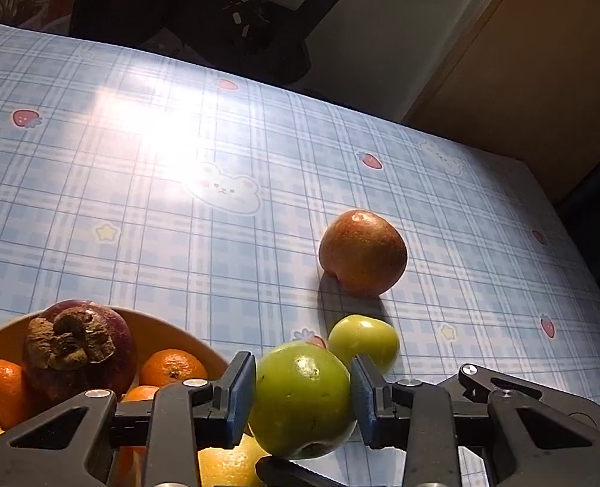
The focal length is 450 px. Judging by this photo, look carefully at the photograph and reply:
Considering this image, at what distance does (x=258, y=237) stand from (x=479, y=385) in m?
0.208

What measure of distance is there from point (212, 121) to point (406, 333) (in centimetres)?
26.3

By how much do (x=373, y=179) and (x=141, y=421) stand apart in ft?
1.306

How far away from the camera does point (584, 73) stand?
554mm

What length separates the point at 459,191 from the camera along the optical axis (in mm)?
517

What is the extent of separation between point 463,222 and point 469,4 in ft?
1.896

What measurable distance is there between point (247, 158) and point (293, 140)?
6.7cm

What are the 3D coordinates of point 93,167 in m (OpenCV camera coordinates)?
(-0.161, -0.061, 0.319)

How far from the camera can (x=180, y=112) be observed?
1.313 ft

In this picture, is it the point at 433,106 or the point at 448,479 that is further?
the point at 433,106

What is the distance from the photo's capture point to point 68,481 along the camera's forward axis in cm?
5.7

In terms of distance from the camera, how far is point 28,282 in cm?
24.2

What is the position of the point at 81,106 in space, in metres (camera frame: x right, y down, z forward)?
(-0.196, -0.125, 0.354)

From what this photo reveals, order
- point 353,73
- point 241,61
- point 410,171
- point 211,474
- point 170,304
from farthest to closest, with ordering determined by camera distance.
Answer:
point 353,73, point 241,61, point 410,171, point 170,304, point 211,474

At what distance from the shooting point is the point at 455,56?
2.031 feet

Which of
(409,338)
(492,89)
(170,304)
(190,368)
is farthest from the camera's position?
(492,89)

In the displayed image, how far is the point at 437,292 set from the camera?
1.267ft

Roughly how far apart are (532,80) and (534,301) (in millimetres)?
367

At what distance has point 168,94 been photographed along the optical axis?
412mm

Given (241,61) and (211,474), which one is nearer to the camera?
(211,474)

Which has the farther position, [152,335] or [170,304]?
[170,304]

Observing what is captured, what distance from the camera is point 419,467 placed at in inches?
2.62

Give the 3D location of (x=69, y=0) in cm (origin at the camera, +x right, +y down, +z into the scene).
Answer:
(-58.0, -62.1, 89.7)
